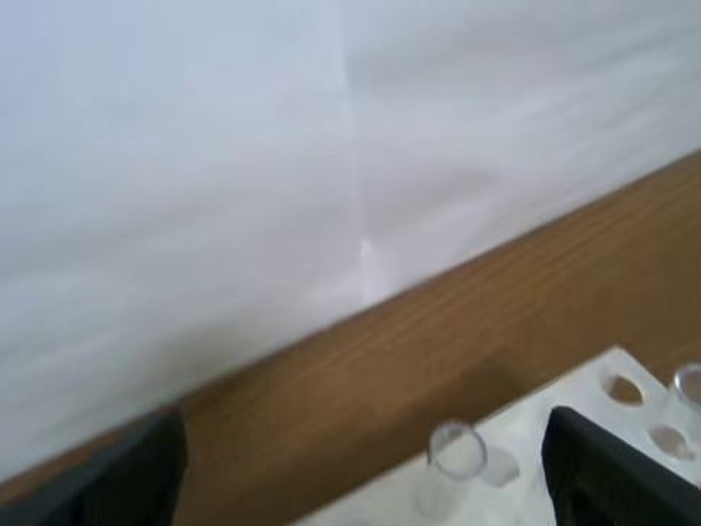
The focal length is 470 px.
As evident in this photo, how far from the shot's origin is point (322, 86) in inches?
9.10

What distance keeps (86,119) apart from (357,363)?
207 millimetres

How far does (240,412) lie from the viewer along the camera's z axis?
299 mm

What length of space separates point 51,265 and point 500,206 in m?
0.28

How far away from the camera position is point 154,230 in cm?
23.5

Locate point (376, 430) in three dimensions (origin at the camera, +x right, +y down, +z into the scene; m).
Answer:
(0.015, 0.099, 0.280)

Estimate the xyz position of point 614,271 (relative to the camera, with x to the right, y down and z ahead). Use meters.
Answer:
(0.196, 0.006, 0.346)

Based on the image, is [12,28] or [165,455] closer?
[165,455]

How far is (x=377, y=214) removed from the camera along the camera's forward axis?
297mm

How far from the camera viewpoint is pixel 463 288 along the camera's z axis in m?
0.35

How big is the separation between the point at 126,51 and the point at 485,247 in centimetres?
27.8

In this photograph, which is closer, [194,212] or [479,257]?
[194,212]

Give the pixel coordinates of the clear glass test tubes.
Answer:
[457, 452]

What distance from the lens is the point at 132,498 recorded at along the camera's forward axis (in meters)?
0.08

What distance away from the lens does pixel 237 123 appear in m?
0.22

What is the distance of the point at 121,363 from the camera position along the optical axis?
277 millimetres

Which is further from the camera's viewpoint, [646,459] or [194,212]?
[194,212]

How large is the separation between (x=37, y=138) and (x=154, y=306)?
0.346ft
